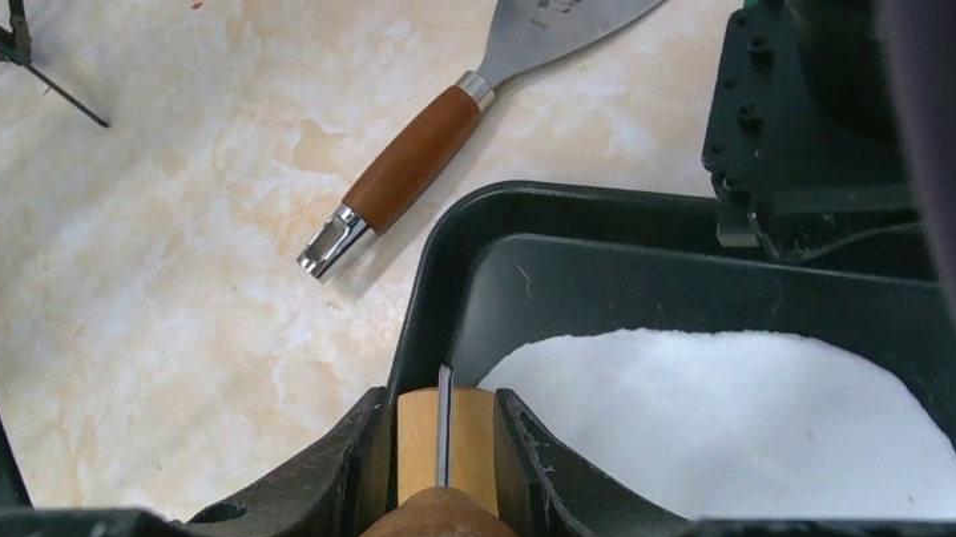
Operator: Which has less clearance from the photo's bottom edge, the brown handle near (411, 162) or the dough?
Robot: The dough
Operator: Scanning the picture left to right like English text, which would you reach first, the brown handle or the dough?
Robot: The brown handle
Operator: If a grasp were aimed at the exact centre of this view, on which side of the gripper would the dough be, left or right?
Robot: Right
